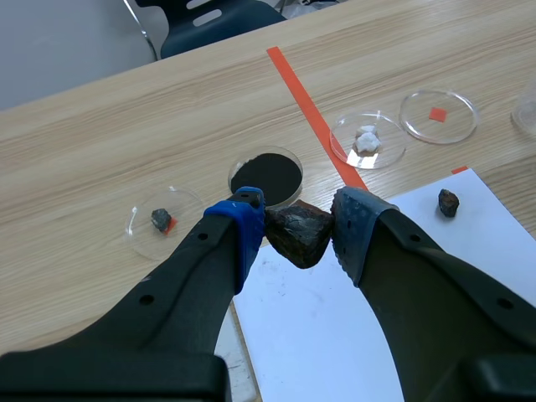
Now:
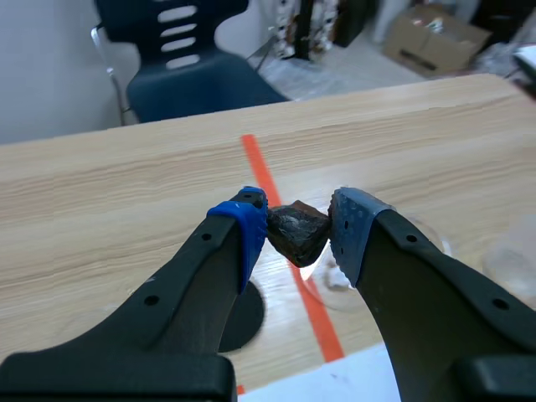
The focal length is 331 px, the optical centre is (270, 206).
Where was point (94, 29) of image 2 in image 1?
out of view
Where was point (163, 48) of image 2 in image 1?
[188, 6]
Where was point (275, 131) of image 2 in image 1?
[298, 40]
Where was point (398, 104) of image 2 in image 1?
out of view
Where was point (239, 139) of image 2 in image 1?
[265, 52]
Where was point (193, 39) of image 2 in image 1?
out of view
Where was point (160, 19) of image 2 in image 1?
out of view
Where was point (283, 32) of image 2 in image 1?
out of view
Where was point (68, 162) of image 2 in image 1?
[122, 92]
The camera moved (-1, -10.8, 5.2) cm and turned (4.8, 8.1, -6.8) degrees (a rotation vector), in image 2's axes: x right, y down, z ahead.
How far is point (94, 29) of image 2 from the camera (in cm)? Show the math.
In image 1: out of view, so can't triangulate
Estimated depth ≈ 86.4 cm
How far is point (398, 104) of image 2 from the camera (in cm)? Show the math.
In image 1: out of view, so can't triangulate
Estimated depth ≈ 56.1 cm
